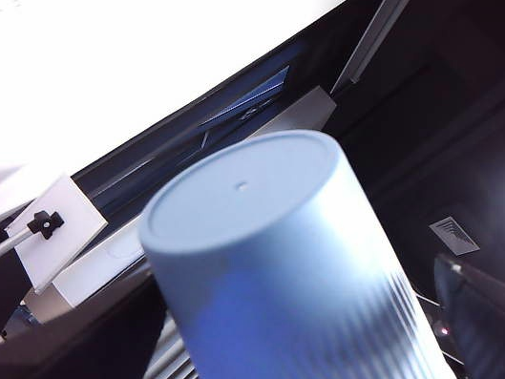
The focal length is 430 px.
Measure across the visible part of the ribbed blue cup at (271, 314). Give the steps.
Actual span ~ 5.7 cm
Endpoints: (190, 354), (395, 255)
Apparent span = sqrt((395 - 190)**2 + (354 - 255)**2) = 228 px
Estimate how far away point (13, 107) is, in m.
0.95
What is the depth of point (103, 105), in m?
1.15
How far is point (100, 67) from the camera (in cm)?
102.5
